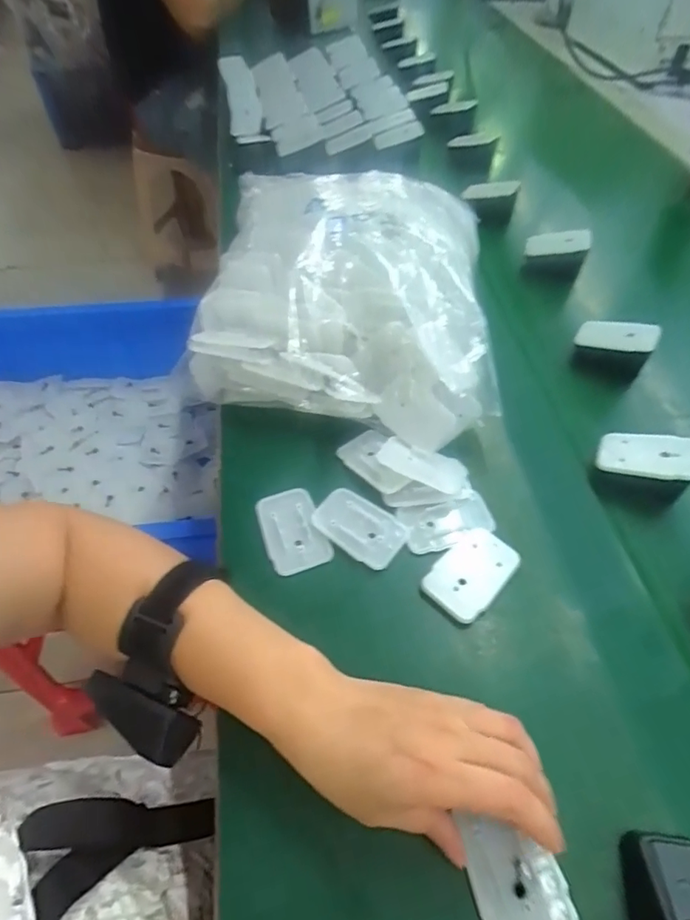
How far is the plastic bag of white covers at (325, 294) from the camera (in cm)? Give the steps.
Edge pixels: (189, 338), (489, 338)
True size ≈ 28.6 cm
Apparent size = 489 - 189 = 300 px
Focal length ≈ 510 px
Distance from the camera = focal length · true size / apparent size = 510 · 28.6 / 300 = 48.6 cm
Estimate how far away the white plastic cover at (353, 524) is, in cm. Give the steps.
Edge pixels: (323, 500), (396, 555)
True size ≈ 6.9 cm
Apparent size = √((396 - 323)² + (555 - 500)²) = 91 px
Distance from the camera = focal length · true size / apparent size = 510 · 6.9 / 91 = 38.7 cm
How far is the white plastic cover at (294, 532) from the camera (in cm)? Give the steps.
Edge pixels: (278, 493), (307, 570)
True size ≈ 6.2 cm
Apparent size = √((307 - 278)² + (570 - 493)²) = 82 px
Distance from the camera = focal length · true size / apparent size = 510 · 6.2 / 82 = 38.6 cm
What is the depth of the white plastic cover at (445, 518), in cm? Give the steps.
Edge pixels: (406, 544), (495, 521)
True size ≈ 6.9 cm
Apparent size = √((495 - 406)² + (544 - 521)²) = 92 px
Distance from the camera = focal length · true size / apparent size = 510 · 6.9 / 92 = 38.2 cm
